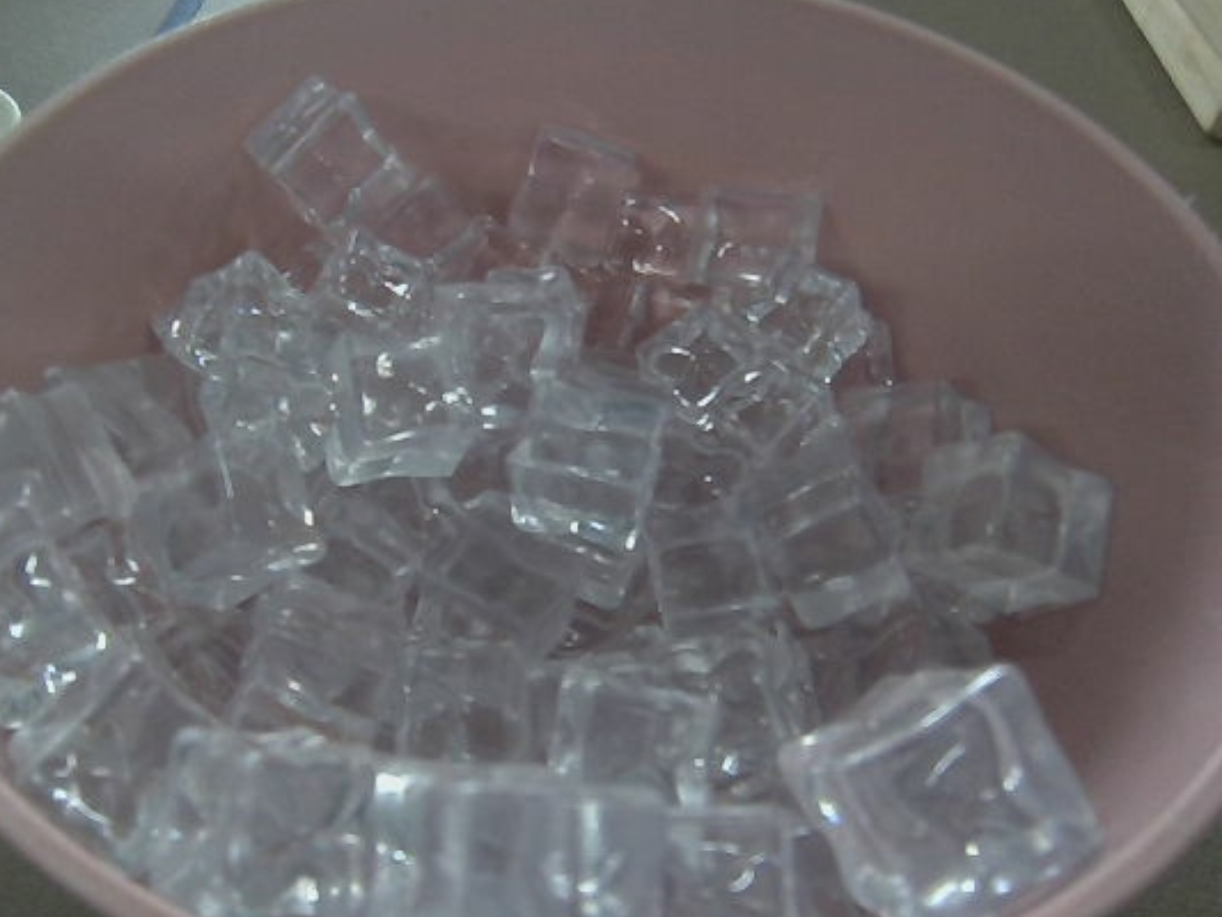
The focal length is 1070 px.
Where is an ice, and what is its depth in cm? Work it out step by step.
Pixel: (943, 794)
Endpoints: (840, 859), (1052, 737)
Apparent size = sqrt((1052 - 840)^2 + (859 - 737)^2) = 245 px
Real size ≈ 2.8 cm
Distance = focal length * real size / apparent size = 1070 * 2.8 / 245 = 12.2 cm
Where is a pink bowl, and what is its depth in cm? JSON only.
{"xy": [1042, 276], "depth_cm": 19.2}
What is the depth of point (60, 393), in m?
0.157
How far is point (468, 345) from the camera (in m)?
0.199
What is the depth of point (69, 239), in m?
0.191
